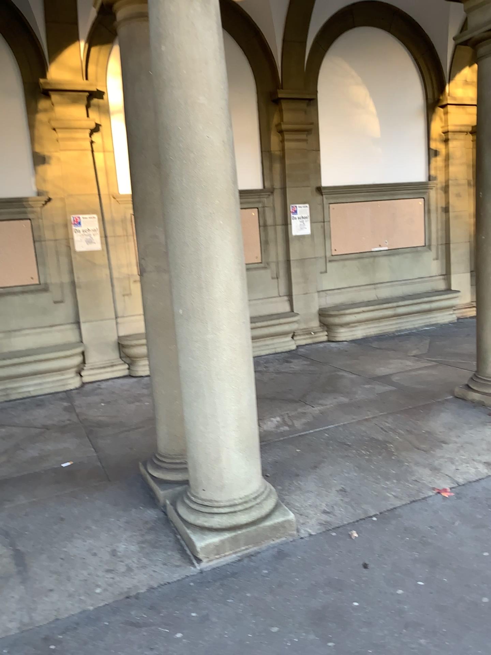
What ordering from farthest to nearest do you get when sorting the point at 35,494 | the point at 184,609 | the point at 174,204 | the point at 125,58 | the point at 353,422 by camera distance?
the point at 353,422 > the point at 35,494 > the point at 125,58 > the point at 174,204 > the point at 184,609

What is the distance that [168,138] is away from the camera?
2.63 meters

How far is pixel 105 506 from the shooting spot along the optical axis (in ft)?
11.2

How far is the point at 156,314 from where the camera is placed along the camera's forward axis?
3367 millimetres

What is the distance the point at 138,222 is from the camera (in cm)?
336

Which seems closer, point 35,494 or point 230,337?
point 230,337

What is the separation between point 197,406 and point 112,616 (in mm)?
1021

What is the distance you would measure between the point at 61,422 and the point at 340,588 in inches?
128

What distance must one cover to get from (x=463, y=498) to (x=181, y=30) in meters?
2.95

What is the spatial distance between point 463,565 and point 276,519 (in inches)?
37.2

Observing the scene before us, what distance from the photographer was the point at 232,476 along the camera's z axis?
2900mm

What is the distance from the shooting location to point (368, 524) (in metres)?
3.01

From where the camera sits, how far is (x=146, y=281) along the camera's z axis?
3428 millimetres

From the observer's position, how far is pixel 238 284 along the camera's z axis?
2822 mm

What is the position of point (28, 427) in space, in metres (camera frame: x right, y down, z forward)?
(-1.91, 0.95, 4.80)

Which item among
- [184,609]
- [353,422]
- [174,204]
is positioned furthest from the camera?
[353,422]

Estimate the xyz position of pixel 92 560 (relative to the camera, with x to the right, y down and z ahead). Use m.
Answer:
(-0.80, 1.27, 2.86)

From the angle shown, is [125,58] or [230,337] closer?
[230,337]

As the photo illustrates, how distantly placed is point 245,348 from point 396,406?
7.81 ft

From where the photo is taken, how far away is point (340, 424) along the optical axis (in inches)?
177

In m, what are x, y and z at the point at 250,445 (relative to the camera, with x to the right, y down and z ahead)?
(0.03, 0.68, 2.97)

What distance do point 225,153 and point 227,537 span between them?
1.96 metres
